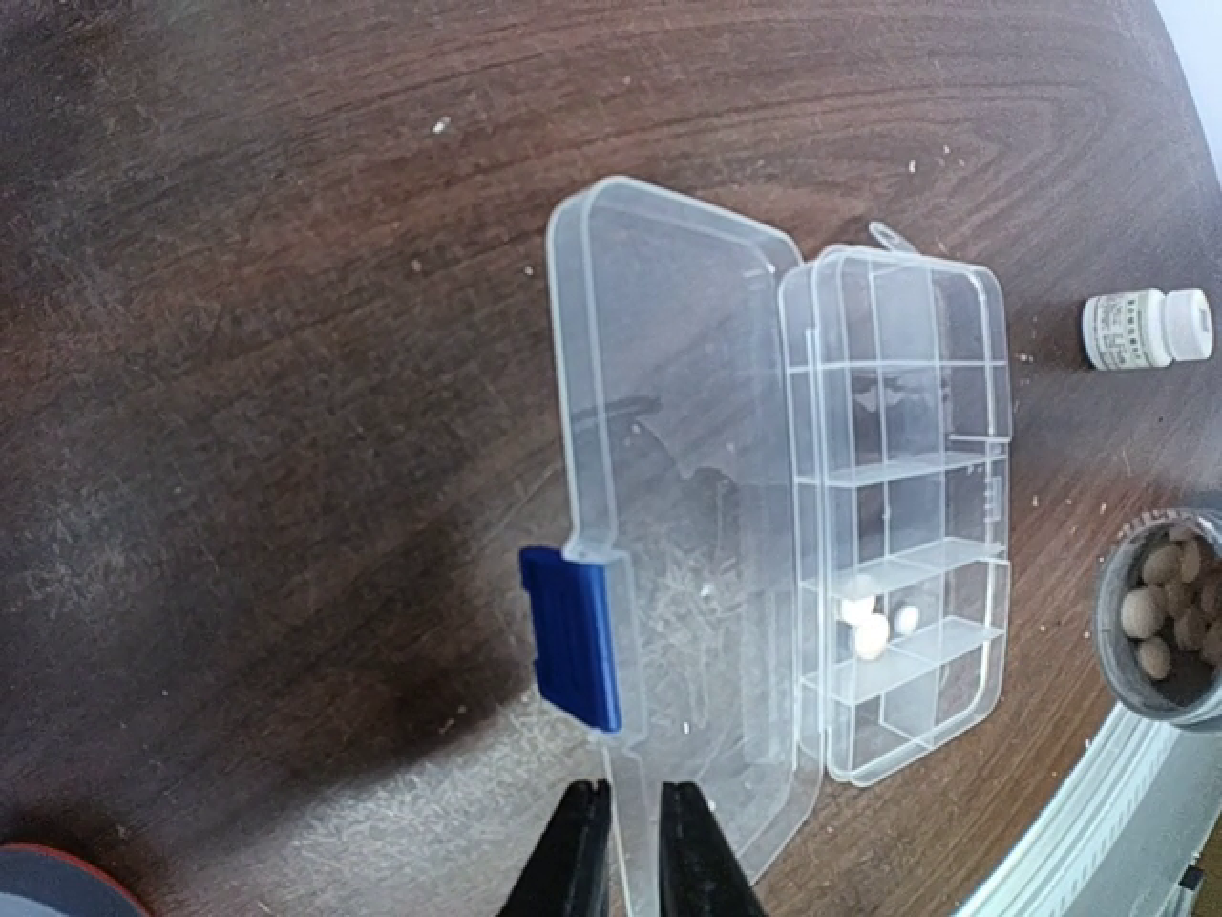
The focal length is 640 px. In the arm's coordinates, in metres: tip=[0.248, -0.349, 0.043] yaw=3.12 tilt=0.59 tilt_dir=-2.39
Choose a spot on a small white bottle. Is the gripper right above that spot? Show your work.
Small white bottle: pixel (1152, 329)
Spot straight below the gripper: (561, 731)
Gap right in the picture: about 0.207 m
Gap up in the picture: about 0.105 m
Picture right, in the arm's axes = (cos(yaw), sin(yaw)) = (cos(3.12), sin(3.12)) = (-1.000, 0.022)
Picture up, in the arm's axes = (-sin(yaw), cos(yaw)) = (-0.022, -1.000)
Move = gap right * picture right + gap up * picture up = 0.207 * (-1.000, 0.022) + 0.105 * (-0.022, -1.000) = (-0.209, -0.100) m
Target = tip + move = (0.248, -0.349) + (-0.209, -0.100) = (0.039, -0.449) m
Length of the move = sqrt((-0.209)^2 + (-0.100)^2) = 0.232 m
Lined up (within 0.02 m)? 0.232 >= 0.02, so no
